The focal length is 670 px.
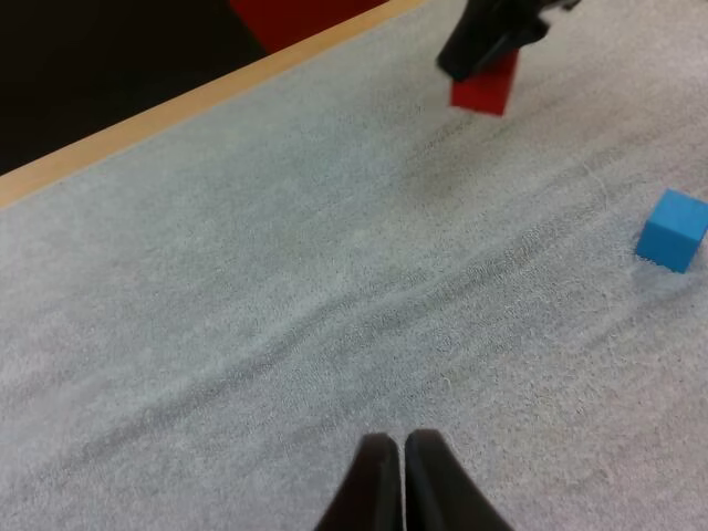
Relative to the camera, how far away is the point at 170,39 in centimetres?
90.7

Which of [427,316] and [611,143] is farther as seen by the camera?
[611,143]

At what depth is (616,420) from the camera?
0.450m

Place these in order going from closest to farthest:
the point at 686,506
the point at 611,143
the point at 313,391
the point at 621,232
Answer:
the point at 686,506 → the point at 313,391 → the point at 621,232 → the point at 611,143

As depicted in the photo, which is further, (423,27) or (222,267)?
(423,27)

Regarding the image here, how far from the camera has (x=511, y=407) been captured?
46.3 centimetres

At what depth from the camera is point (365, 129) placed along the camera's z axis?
660mm

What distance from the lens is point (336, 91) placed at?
70.1 cm

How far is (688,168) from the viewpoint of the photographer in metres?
0.590

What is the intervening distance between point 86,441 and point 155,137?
32.7 centimetres

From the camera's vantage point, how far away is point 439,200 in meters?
0.592

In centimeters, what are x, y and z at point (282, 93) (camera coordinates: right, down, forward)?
(-8.9, -19.3, 70.7)

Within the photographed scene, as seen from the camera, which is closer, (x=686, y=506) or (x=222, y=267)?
(x=686, y=506)

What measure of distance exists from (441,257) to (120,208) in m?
0.298

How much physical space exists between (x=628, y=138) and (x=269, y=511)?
0.449 meters

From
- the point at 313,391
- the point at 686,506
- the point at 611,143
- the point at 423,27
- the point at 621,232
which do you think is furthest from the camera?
the point at 423,27

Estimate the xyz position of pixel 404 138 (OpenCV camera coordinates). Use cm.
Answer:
(3.5, -13.3, 64.6)

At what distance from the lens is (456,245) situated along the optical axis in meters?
0.558

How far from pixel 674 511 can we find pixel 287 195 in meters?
0.393

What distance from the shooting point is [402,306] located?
523 millimetres

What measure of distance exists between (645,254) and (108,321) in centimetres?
42.3

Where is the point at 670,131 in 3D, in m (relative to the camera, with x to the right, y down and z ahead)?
(0.277, -0.134, 0.621)

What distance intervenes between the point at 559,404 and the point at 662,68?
0.402m
